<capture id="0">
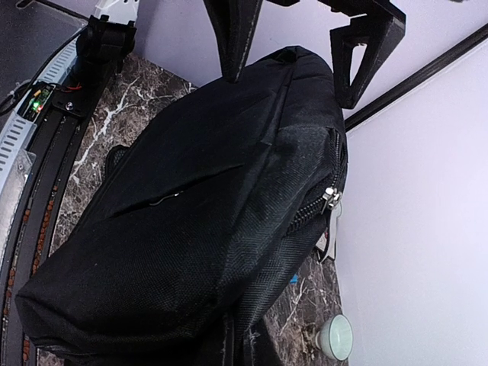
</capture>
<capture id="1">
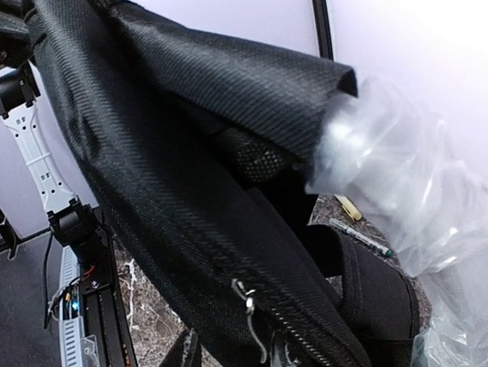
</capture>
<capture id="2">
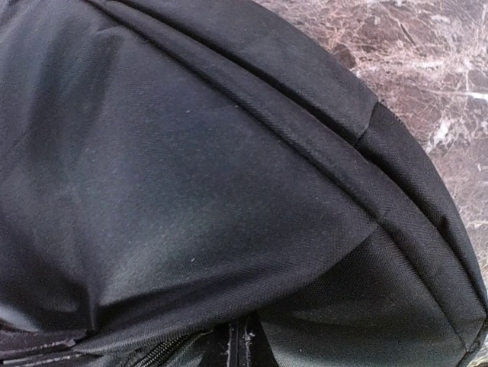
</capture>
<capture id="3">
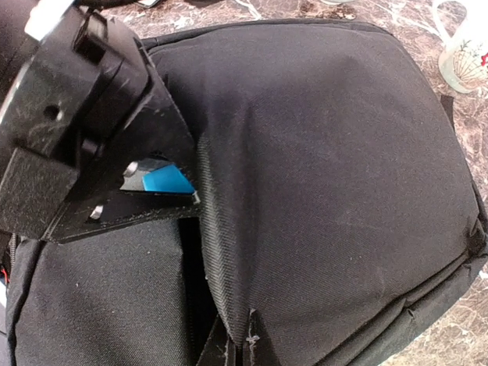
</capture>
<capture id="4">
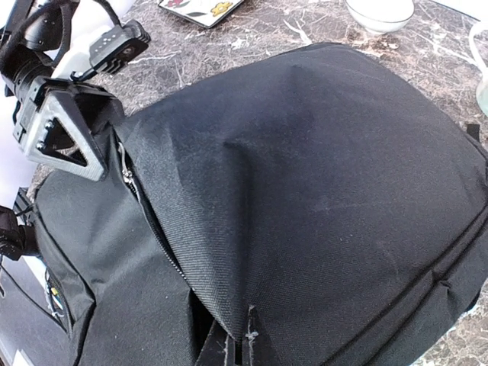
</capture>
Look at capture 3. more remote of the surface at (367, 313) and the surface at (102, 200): the surface at (367, 313)
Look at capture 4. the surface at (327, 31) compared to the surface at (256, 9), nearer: the surface at (327, 31)
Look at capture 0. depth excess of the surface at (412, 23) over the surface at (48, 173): 21.8 cm
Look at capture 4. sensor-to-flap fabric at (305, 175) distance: 19.9 cm
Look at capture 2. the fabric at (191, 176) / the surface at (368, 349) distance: 9.1 cm
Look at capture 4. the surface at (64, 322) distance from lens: 38.1 cm
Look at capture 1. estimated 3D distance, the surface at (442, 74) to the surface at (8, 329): 102.3 cm
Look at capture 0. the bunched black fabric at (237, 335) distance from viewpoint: 7.1 cm
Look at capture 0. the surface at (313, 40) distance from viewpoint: 59.7 cm
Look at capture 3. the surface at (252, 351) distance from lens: 6.4 cm
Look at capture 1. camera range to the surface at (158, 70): 7.5 cm
